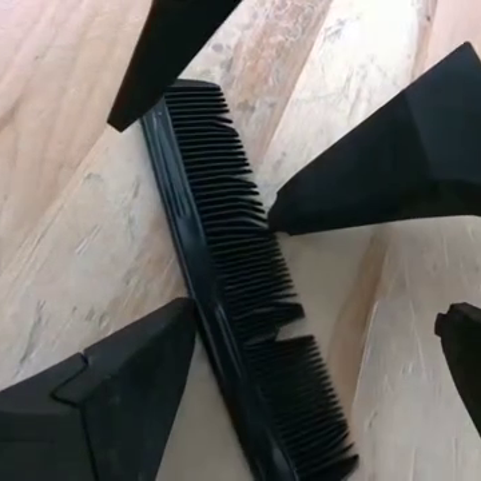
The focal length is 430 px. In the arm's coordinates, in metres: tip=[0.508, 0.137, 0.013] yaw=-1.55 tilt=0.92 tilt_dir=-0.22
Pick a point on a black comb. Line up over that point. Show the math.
Black comb: pixel (275, 386)
Where the gripper would land: (308, 323)
Offset right in the image: about -0.008 m
Offset up in the image: about -0.017 m
Image right, in the arm's axes = (cos(yaw), sin(yaw)) = (cos(-1.55), sin(-1.55)) = (0.021, -1.000)
Image up, in the arm's axes = (-sin(yaw), cos(yaw)) = (1.000, 0.021)
Move = offset right * image right + offset up * image up = -0.008 * (0.021, -1.000) + (-0.017) * (1.000, 0.021) = (-0.017, 0.008) m
New position = tip + move = (0.508, 0.137) + (-0.017, 0.008) = (0.491, 0.145) m
Length of the move = sqrt((-0.017)^2 + 0.008^2) = 0.019 m
Lined up before the move (within 0.02 m)? 0.019 < 0.02, so yes
